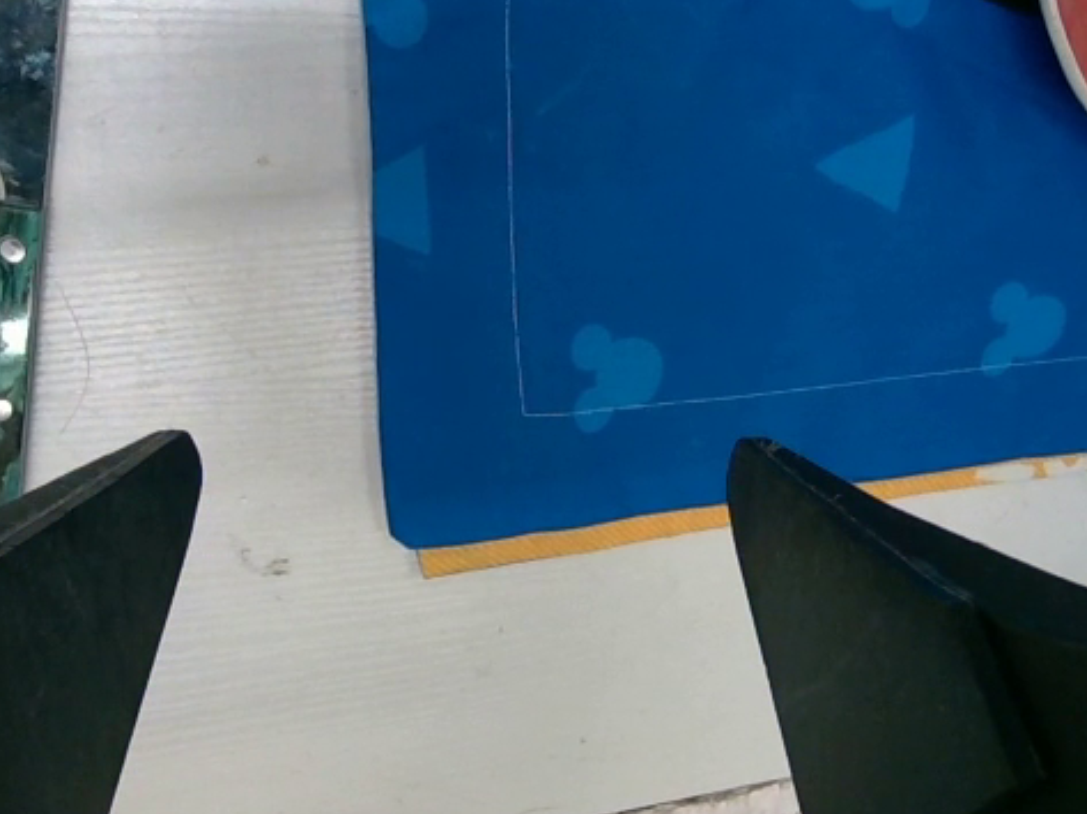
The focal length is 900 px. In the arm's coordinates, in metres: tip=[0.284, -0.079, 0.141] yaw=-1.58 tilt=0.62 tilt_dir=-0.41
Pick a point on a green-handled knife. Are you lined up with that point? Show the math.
Green-handled knife: pixel (12, 157)
Where the gripper would land if lowered vertically: (367, 283)
Offset right in the picture ~ -0.089 m
Offset up in the picture ~ 0.039 m
Picture right, in the arm's axes = (cos(yaw), sin(yaw)) = (cos(-1.58), sin(-1.58)) = (-0.009, -1.000)
Picture up, in the arm's axes = (-sin(yaw), cos(yaw)) = (1.000, -0.009)
Move = offset right * picture right + offset up * picture up = -0.089 * (-0.009, -1.000) + 0.039 * (1.000, -0.009) = (0.040, 0.089) m
Goal = tip + move = (0.284, -0.079) + (0.040, 0.089) = (0.324, 0.010) m
Length of the move = sqrt(0.040**2 + 0.089**2) = 0.098 m
Lined up (within 0.02 m)? 0.098 >= 0.02, so no
